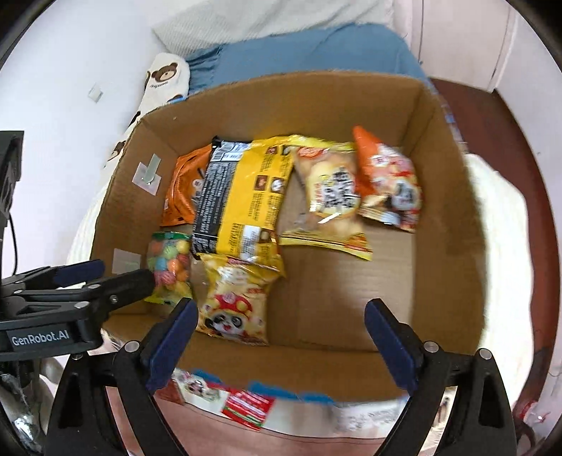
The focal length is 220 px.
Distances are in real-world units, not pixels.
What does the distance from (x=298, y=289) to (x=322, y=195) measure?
0.292 ft

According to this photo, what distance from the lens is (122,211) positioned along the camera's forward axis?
208mm

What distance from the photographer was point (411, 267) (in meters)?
0.181

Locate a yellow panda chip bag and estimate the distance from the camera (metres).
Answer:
(232,300), 0.194 metres

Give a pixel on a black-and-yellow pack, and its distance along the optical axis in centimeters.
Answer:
[239, 197], 21.0 centimeters

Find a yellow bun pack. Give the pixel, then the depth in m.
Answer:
[328, 197], 0.189 m

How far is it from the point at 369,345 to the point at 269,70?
41.58 inches

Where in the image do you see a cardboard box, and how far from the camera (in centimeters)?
(446, 211), 14.1 centimeters

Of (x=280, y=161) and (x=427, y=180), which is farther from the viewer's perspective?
(x=280, y=161)

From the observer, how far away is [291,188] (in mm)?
214

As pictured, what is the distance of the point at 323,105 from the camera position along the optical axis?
182mm

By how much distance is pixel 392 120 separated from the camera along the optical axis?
0.178m

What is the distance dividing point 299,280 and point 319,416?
15.7 centimetres

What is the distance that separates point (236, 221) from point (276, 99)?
0.125 m

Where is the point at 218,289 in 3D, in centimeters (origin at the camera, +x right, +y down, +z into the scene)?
(-5.9, 5.8, 19.4)

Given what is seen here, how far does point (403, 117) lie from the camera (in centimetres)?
17.0

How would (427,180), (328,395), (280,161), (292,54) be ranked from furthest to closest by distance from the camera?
(292,54), (280,161), (427,180), (328,395)

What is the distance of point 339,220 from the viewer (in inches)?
7.46

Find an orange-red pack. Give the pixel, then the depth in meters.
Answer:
(389,183), 0.164 meters

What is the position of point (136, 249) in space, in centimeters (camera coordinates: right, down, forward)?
(-17.7, 2.4, 22.7)

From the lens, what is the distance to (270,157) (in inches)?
8.62
